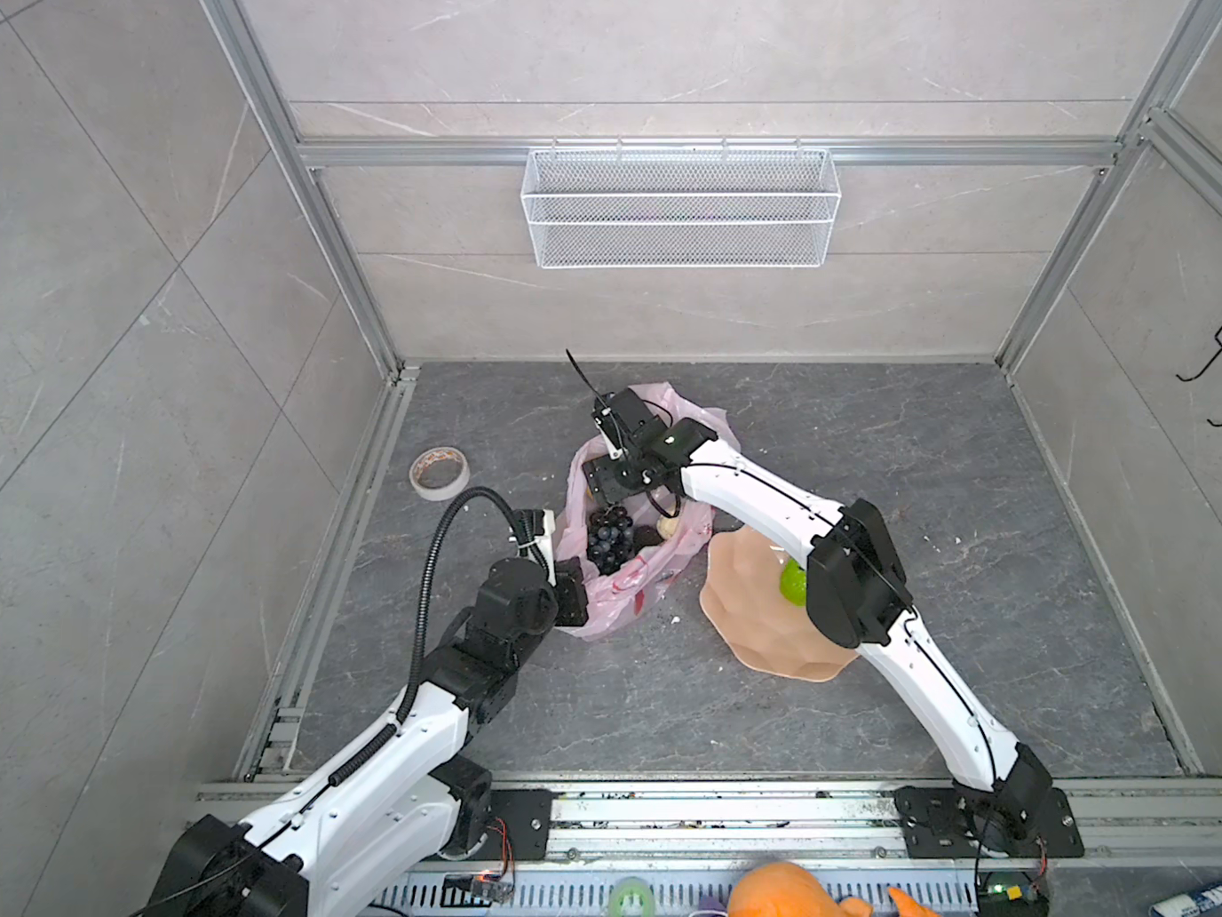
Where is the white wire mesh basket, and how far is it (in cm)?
(584, 216), 95.6 cm
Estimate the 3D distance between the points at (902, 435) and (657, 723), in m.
0.626
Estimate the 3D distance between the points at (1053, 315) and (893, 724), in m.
0.769
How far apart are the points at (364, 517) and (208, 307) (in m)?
0.397
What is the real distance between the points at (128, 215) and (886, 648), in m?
0.892
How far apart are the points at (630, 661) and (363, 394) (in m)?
0.690
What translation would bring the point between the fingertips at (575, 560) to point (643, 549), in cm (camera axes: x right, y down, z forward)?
9.0, -1.6, -1.1
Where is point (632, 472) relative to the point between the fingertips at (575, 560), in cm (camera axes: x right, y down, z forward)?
7.7, -11.9, -3.2
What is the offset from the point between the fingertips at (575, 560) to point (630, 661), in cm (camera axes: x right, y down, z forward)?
7.1, 14.1, 1.8
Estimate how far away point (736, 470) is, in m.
0.697
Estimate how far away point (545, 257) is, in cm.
97.1
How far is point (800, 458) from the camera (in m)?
1.089
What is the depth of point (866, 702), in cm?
84.3
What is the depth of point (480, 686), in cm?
60.4
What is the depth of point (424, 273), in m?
1.111
